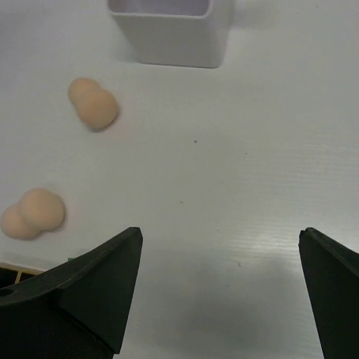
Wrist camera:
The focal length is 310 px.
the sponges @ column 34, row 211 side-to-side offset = 16 cm to the left
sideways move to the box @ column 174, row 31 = 4 cm to the left
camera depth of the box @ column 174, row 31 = 27 cm
